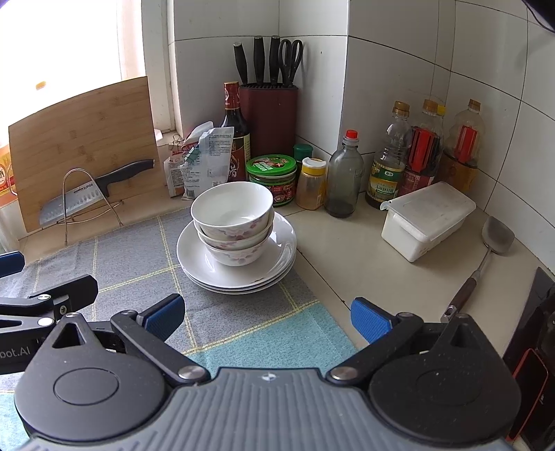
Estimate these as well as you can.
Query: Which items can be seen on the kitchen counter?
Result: Bowls, plates, bottles, jars, knives, scissors, a ladle, a cutting board and a lidded white container.
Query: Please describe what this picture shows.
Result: The picture shows a kitchen counter with stacked bowls and plates on a mat, surrounded by bottles, jars, knives and other kitchenware, with black gripper parts in the foreground.
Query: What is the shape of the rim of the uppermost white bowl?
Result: The rim of the bowl is round.
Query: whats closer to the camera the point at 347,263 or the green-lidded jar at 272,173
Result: the point at 347,263
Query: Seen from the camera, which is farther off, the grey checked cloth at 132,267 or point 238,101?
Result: point 238,101
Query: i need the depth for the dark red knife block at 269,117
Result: 50.8 cm
